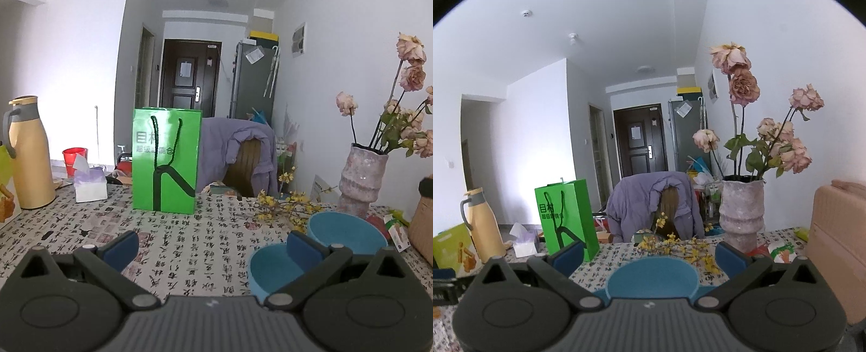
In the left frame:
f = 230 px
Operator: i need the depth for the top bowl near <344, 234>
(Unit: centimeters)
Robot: I'd estimate 40.7 centimetres.
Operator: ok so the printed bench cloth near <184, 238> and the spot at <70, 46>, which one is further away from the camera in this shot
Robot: The more distant is the spot at <70, 46>.
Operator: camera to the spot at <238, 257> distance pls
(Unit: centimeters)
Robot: Somewhere near 50.8 centimetres.
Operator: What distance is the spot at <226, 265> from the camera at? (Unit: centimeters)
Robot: About 47.9 centimetres.
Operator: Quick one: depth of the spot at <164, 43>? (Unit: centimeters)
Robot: Roughly 450.4 centimetres.
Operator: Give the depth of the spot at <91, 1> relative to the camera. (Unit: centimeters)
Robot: About 212.8 centimetres from the camera.
